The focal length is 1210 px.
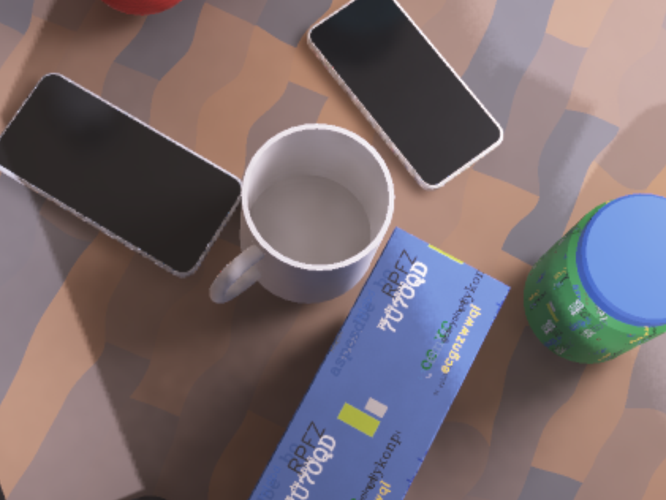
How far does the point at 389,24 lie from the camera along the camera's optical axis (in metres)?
0.828

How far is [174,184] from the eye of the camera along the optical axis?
787 mm

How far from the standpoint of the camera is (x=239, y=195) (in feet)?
2.588

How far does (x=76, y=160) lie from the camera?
785 mm

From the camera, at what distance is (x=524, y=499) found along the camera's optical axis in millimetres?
765

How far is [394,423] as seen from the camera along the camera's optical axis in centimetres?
55.5

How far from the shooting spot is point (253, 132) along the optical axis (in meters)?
0.809

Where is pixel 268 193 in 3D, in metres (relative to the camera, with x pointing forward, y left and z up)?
(0.795, 0.043, 0.037)

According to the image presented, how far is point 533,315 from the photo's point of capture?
0.771 metres

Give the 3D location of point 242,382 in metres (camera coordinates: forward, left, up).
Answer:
(0.767, 0.058, -0.084)

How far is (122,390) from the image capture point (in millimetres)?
759

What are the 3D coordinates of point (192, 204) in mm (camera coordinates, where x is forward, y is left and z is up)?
(784, 92, 29)
